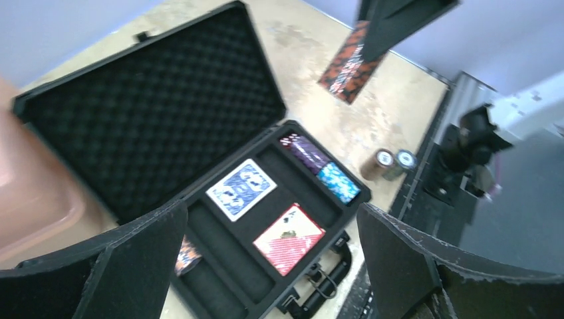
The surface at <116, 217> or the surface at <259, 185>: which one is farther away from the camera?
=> The surface at <259, 185>.
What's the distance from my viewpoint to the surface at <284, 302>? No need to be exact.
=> Approximately 402mm.
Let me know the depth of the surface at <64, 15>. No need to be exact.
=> Approximately 534mm.
